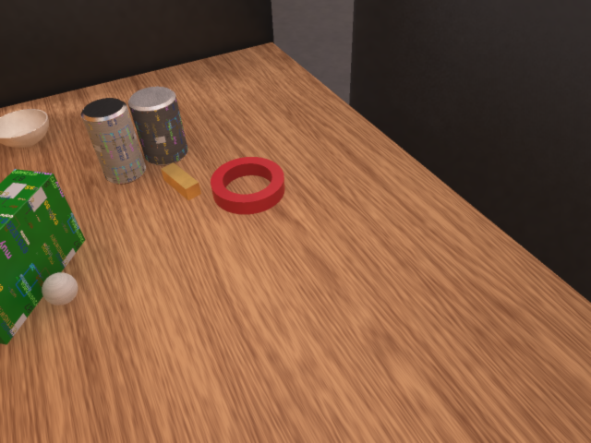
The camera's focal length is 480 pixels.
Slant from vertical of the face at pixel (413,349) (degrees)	90
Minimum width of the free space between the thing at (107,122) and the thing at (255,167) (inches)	4.9
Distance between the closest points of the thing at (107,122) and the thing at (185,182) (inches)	1.5
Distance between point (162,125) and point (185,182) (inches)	4.0
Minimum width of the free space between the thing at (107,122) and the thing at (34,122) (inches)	6.0
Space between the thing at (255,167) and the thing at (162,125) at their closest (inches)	3.5
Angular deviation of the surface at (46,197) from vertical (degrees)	0
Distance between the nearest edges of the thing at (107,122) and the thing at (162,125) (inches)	0.3
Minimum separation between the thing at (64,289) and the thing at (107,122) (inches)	8.1
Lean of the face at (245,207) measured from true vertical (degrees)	1
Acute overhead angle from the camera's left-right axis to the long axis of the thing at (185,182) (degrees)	48
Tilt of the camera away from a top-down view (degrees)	47
